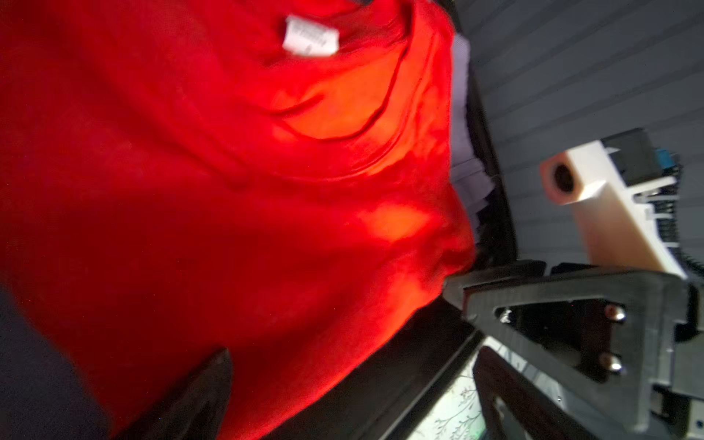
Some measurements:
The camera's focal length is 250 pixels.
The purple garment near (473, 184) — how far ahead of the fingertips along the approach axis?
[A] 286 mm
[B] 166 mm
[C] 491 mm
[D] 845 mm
B
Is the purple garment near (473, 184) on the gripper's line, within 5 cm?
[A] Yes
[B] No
B
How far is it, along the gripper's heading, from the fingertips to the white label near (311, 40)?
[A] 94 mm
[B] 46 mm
A
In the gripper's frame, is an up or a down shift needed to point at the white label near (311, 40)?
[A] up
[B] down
A
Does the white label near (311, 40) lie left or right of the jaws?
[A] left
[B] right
A
